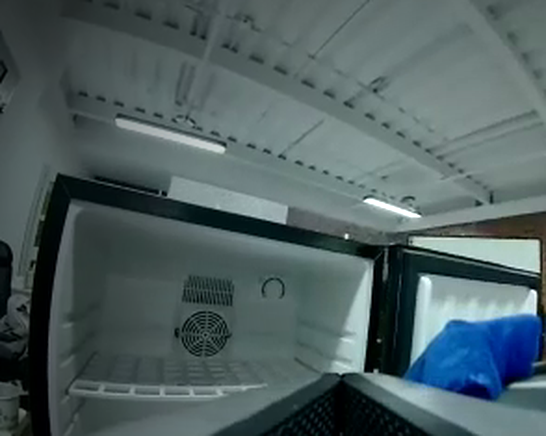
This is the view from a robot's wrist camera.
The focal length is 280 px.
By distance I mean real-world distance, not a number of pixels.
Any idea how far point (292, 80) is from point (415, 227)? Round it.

around 11 feet

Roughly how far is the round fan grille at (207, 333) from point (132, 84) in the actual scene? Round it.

around 10 feet

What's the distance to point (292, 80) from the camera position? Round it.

around 8 feet

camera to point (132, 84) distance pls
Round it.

around 9 feet

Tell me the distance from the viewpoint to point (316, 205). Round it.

around 14 feet

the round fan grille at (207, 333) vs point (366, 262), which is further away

the round fan grille at (207, 333)

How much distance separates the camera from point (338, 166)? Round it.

around 12 feet

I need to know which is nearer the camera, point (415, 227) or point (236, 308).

point (236, 308)

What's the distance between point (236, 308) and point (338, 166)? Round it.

around 12 feet

